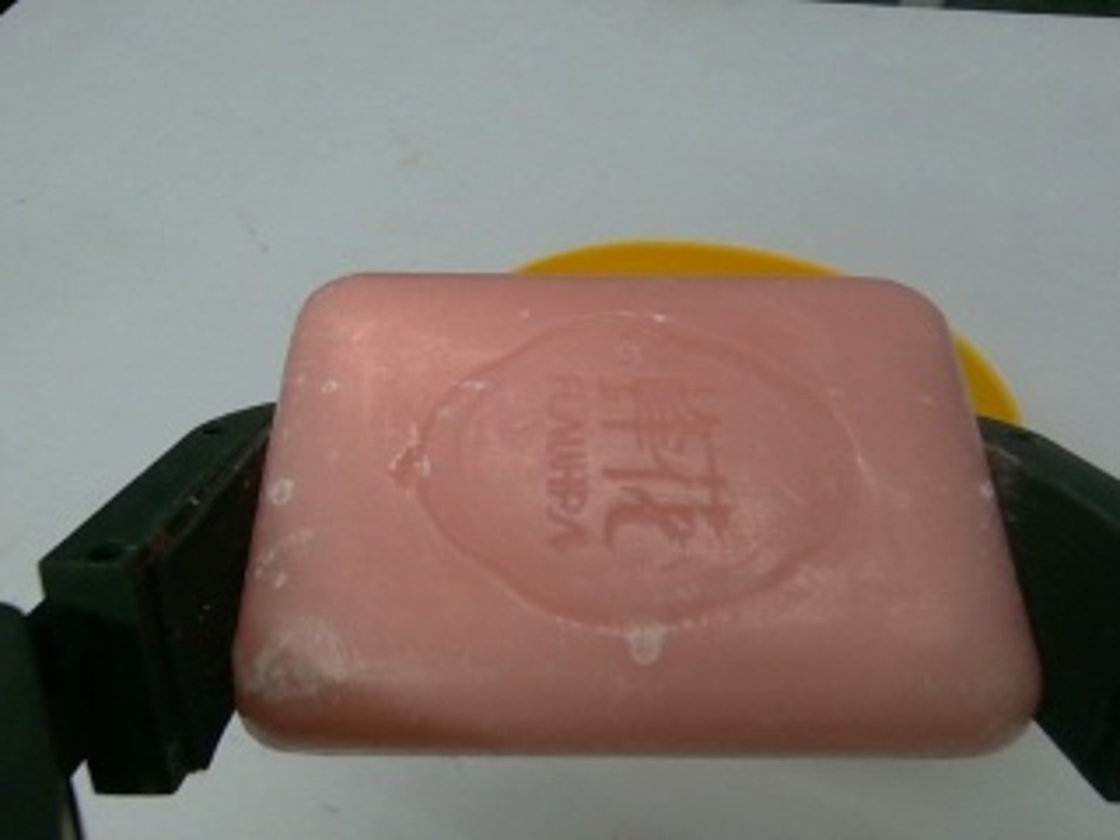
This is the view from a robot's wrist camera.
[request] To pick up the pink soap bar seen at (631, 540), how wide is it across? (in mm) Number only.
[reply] 47
